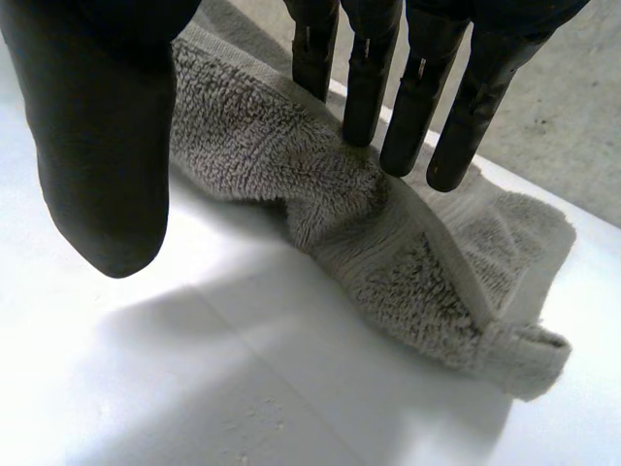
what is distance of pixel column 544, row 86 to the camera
51.1 centimeters
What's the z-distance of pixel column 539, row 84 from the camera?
51.4 centimeters
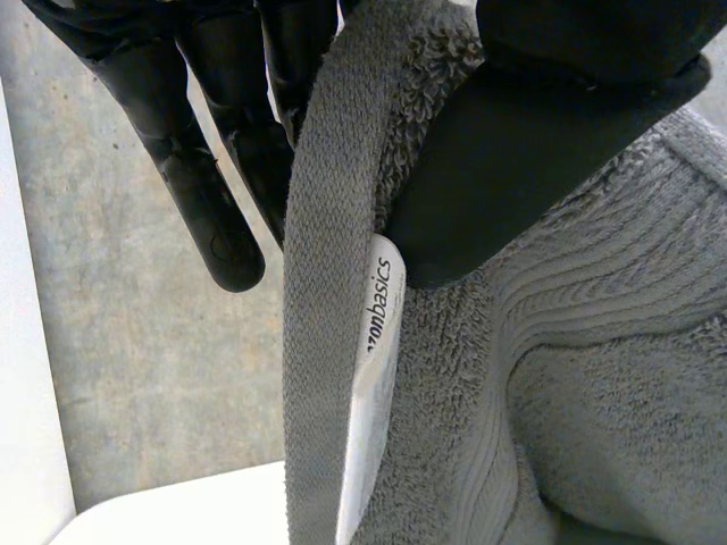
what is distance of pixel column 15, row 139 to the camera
58.1 centimeters
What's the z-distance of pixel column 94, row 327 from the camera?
59.9 centimeters
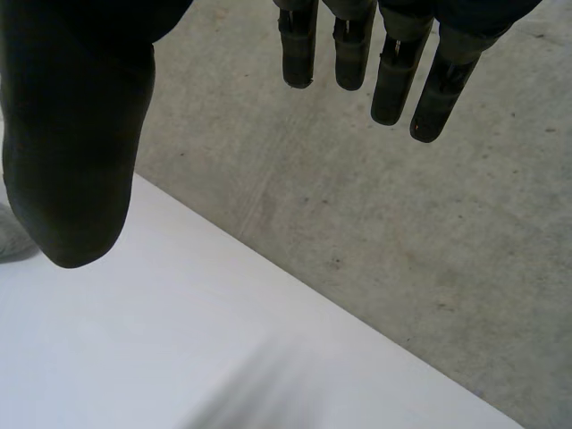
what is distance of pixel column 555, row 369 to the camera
57.6 centimeters
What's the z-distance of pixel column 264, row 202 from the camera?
74.3 centimeters
